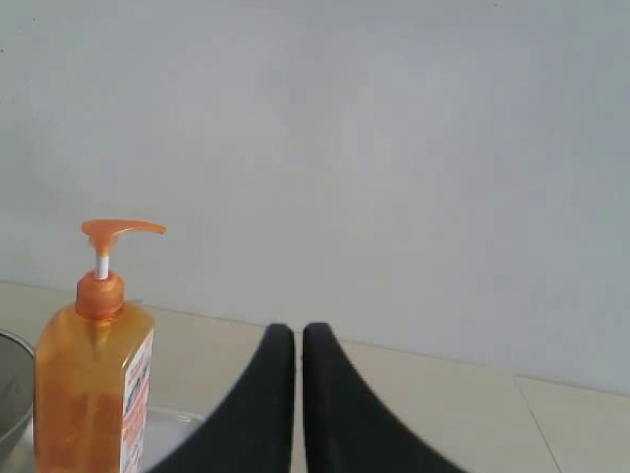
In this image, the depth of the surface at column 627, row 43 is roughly 62cm.
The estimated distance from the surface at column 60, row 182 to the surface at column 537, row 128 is 64cm.
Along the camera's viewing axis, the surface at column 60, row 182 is 73cm out.
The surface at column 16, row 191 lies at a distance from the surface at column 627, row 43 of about 81cm.
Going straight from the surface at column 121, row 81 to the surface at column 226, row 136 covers 15cm.
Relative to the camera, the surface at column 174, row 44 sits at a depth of 64cm.
